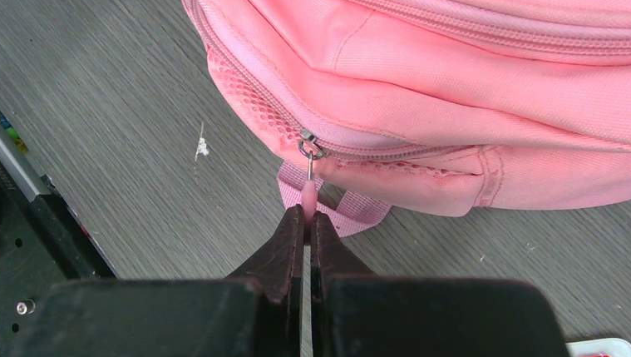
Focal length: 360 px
point (x=622, y=140) camera depth	12.7 cm
more distant: point (x=421, y=330) or point (x=495, y=156)	point (x=495, y=156)
distance from camera to point (x=424, y=120)	13.3 cm
viewer distance to point (x=544, y=266)	17.2 cm
depth reading for point (x=511, y=274)	17.6 cm
depth reading for point (x=21, y=295)	23.8 cm
estimated 3D distance, point (x=622, y=140) to point (x=544, y=266)	7.2 cm
